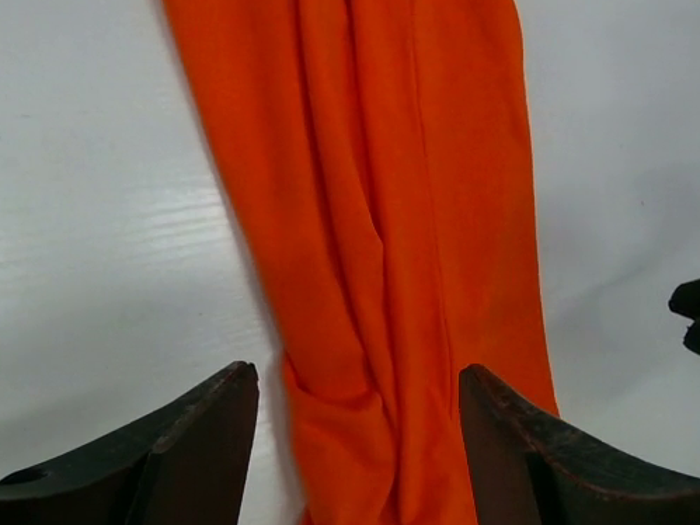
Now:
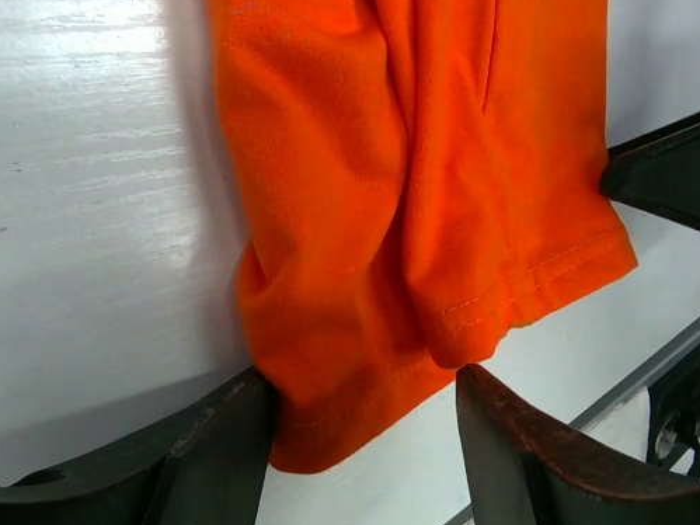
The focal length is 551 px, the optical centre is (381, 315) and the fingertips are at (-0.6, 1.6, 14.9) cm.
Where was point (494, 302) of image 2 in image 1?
out of view
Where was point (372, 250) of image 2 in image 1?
[379, 509]
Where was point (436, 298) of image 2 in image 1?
out of view
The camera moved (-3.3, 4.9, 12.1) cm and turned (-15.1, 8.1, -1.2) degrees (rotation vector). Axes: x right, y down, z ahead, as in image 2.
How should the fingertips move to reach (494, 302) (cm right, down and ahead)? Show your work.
Same point in image 1: out of view, so can't triangulate
Depth ≈ 16.6 cm
Right of the camera = (x − centre x) × depth / focal length = (494 − 381) × 16.6 / 551 = 3.4 cm
Down from the camera = (y − centre y) × depth / focal length = (302 − 315) × 16.6 / 551 = -0.4 cm
From the fingertips = (right, down, depth) − fingertips = (3.4, -0.4, 16.6) − (-0.6, 1.6, 14.9) = (4.0, -2.0, 1.7) cm
Would the fingertips close on that exact spot? no
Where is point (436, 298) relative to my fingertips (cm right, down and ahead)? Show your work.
Same point in image 1: out of view, so can't triangulate
Depth ≈ 15.5 cm
Right of the camera = (x − centre x) × depth / focal length = (436 − 381) × 15.5 / 551 = 1.5 cm
Down from the camera = (y − centre y) × depth / focal length = (298 − 315) × 15.5 / 551 = -0.5 cm
From the fingertips = (right, down, depth) − fingertips = (1.5, -0.5, 15.5) − (-0.6, 1.6, 14.9) = (2.1, -2.1, 0.6) cm
Would the fingertips close on that exact spot? no
